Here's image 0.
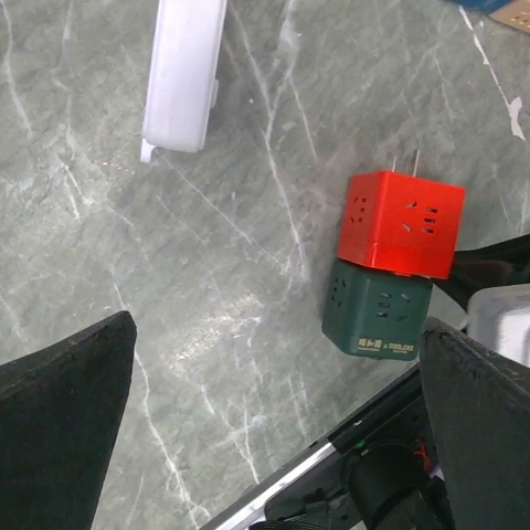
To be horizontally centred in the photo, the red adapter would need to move left.
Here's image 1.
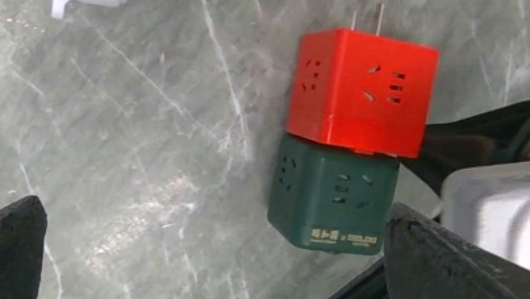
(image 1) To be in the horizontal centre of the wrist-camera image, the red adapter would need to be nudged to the left.
